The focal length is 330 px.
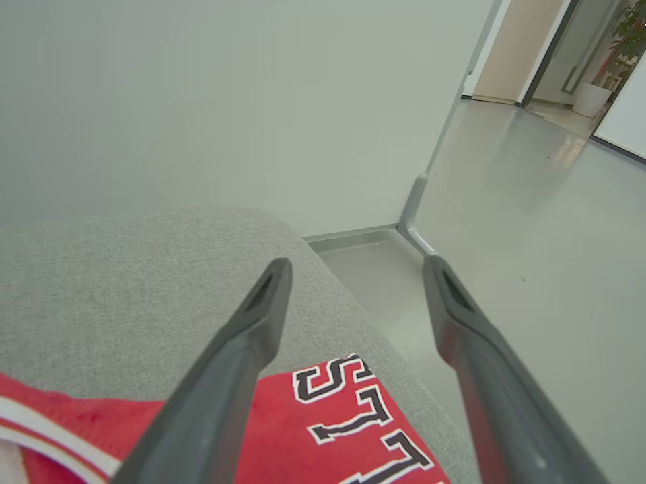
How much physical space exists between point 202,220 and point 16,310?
0.163 metres

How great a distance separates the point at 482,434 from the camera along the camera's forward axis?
2.45 inches

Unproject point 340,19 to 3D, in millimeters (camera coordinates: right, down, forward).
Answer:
(31, -380, 559)

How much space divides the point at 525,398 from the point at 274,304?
6.1cm

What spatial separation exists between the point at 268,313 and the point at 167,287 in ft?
0.667

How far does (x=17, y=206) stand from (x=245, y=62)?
0.412 m

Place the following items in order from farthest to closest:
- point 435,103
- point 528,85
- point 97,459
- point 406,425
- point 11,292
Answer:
point 528,85 > point 435,103 > point 11,292 > point 406,425 > point 97,459

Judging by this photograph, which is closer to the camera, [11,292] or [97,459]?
[97,459]

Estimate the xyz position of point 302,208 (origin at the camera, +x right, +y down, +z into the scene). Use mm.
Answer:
(-46, -78, 769)

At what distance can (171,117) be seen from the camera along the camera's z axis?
539 millimetres

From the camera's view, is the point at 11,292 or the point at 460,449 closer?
the point at 460,449

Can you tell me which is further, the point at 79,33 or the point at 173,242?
the point at 79,33

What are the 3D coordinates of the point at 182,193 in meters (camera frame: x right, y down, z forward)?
(-0.256, -0.089, 0.624)

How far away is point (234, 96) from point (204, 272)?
392mm

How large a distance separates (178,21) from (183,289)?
41.4 centimetres

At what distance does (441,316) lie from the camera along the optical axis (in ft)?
0.279

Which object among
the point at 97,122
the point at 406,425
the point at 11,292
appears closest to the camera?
the point at 406,425

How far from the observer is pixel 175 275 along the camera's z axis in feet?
0.894

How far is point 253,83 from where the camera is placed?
0.564m

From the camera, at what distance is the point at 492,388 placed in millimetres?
62

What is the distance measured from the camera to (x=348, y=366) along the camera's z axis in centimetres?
21.2

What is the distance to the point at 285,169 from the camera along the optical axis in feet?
2.259

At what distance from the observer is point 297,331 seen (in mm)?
250
